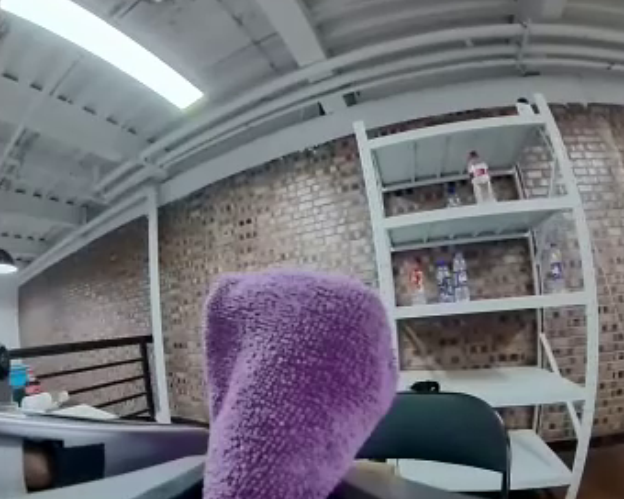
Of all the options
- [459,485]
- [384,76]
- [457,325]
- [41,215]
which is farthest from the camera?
[41,215]

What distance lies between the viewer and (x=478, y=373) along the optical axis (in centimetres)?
143.5

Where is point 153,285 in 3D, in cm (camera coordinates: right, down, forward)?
(-153.2, 29.6, 241.4)

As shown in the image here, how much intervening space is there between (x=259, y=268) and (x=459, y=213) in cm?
148.5

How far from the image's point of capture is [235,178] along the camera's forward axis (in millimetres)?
2447

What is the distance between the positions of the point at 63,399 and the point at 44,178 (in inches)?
122.38

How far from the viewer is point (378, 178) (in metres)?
1.798

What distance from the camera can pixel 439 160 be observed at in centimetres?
164.5

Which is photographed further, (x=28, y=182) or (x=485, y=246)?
(x=28, y=182)

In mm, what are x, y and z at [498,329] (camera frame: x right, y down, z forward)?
(1193, 439, 1595)

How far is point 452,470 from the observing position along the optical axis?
1063mm

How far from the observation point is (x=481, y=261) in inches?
67.99

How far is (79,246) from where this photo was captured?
128.65 inches

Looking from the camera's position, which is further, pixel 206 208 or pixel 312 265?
pixel 206 208

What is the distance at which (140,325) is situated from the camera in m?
2.586

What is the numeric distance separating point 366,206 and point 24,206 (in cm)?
391.7

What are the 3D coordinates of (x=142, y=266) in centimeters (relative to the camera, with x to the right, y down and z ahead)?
(-184.4, 12.3, 271.2)

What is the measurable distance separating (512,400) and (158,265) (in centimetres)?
298.2

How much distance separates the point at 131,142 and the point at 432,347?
3.091 metres

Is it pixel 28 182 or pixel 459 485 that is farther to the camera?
pixel 28 182

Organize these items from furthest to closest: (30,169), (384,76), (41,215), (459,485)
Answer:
(41,215) → (30,169) → (384,76) → (459,485)

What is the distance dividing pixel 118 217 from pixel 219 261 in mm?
1740

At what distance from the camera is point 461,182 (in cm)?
185.7
